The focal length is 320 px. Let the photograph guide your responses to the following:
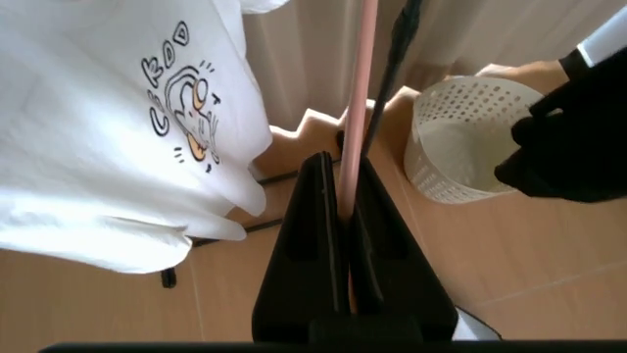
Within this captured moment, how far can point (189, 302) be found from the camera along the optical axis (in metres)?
1.170

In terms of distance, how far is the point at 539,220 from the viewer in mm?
1240

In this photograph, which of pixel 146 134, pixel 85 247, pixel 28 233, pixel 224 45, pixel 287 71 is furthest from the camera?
pixel 287 71

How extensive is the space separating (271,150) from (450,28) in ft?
2.482

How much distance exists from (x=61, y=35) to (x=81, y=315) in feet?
4.143

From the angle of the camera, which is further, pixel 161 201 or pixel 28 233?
pixel 161 201

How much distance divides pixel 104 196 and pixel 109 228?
0.108 feet

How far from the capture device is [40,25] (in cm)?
24.5

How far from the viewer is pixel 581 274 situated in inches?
45.94

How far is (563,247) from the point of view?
3.943 feet

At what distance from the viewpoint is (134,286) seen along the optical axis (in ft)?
3.903

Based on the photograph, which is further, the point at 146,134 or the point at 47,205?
the point at 146,134

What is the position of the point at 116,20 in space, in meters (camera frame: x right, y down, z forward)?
(-0.200, -0.161, 0.326)

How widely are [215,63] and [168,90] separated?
12.7cm

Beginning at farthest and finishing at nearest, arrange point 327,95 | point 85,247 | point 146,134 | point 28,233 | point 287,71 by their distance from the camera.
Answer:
point 327,95 → point 287,71 → point 146,134 → point 85,247 → point 28,233

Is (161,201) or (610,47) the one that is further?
(610,47)

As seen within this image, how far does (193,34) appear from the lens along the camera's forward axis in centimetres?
47.1

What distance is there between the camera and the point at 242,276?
119.2 cm

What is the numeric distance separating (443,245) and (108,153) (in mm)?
1156

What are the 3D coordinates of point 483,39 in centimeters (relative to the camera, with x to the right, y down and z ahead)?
(60.3, -48.3, 111.9)

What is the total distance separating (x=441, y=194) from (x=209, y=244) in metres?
0.870

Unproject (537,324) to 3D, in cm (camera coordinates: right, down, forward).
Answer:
(78.8, 51.2, 111.2)

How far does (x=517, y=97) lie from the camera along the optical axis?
1057 millimetres
